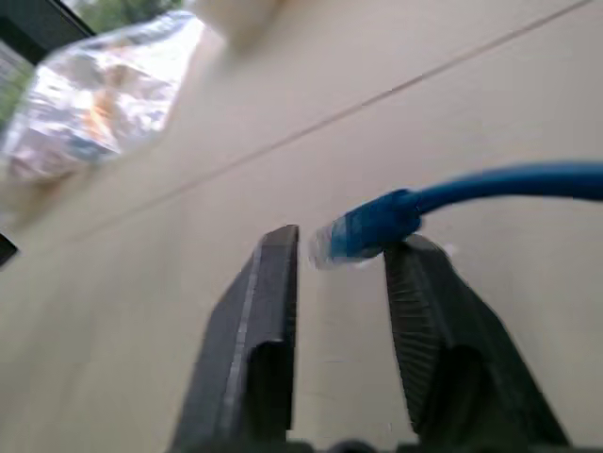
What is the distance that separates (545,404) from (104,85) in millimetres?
527

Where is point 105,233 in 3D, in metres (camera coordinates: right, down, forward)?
(-0.171, 0.006, 0.330)

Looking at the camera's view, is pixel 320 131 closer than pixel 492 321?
No

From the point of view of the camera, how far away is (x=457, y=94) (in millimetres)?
164

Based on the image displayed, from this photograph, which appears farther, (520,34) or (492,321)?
(520,34)

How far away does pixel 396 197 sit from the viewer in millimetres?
79

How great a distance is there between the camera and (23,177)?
431 millimetres

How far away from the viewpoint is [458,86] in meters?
0.166

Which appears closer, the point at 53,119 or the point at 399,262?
the point at 399,262

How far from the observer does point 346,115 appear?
20.5 cm

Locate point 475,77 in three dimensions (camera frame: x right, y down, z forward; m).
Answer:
(0.079, -0.066, 0.163)

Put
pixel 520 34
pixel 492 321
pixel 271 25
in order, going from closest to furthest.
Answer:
pixel 492 321, pixel 520 34, pixel 271 25

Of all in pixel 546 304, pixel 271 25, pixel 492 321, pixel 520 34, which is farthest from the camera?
pixel 271 25

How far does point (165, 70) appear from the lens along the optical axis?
42.8 centimetres

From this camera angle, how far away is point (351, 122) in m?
0.199

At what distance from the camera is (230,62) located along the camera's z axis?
356 millimetres

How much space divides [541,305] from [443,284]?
5.0cm

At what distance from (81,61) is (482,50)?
1.639 ft

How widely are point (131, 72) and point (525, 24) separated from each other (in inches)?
16.88

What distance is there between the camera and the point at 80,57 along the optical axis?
18.86 inches

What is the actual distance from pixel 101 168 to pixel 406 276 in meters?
0.423

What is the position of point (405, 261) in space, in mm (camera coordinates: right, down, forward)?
(23, 7, 78)

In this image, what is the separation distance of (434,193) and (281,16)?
1.083 feet
